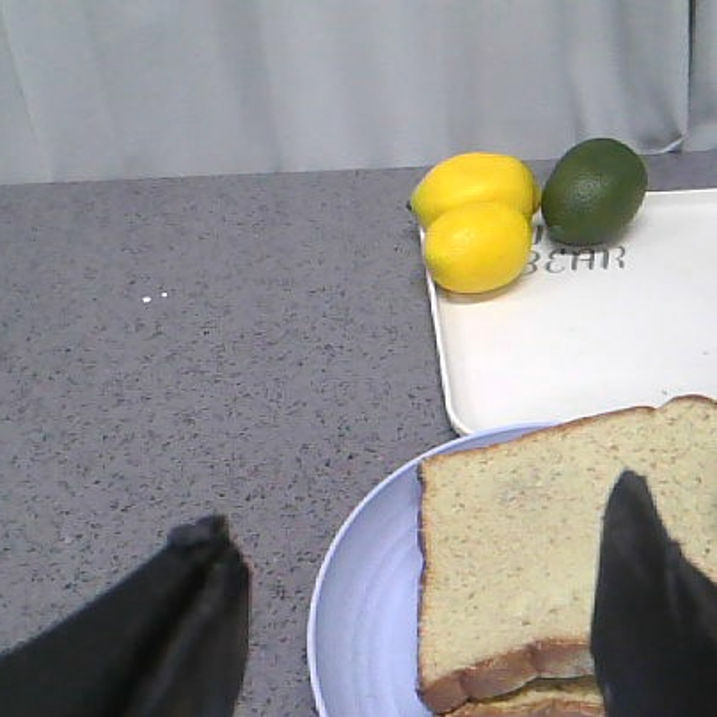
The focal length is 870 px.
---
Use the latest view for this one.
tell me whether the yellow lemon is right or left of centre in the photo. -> Right
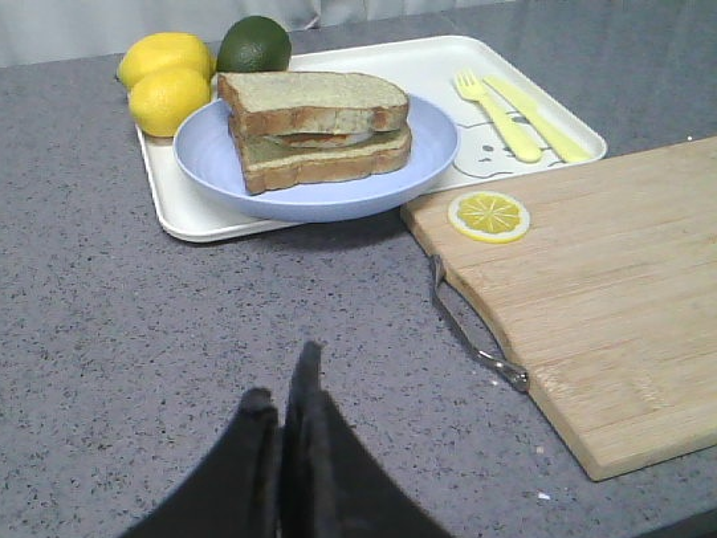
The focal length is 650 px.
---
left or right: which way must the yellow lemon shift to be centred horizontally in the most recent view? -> Right
